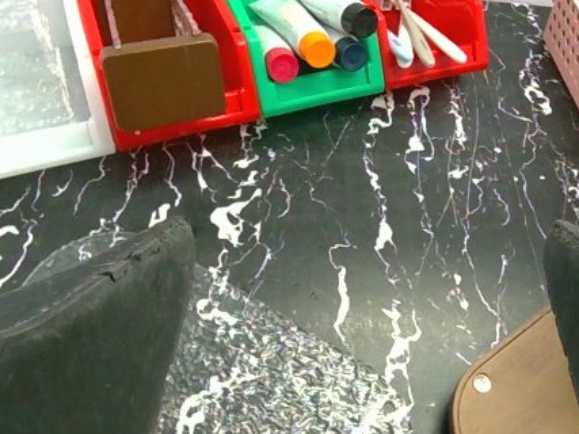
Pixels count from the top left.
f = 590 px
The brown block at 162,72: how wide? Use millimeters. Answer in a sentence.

The span of the brown block at 162,72 from edge to edge is 77 mm.

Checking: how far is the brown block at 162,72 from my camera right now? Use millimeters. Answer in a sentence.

The distance from the camera to the brown block at 162,72 is 409 mm.

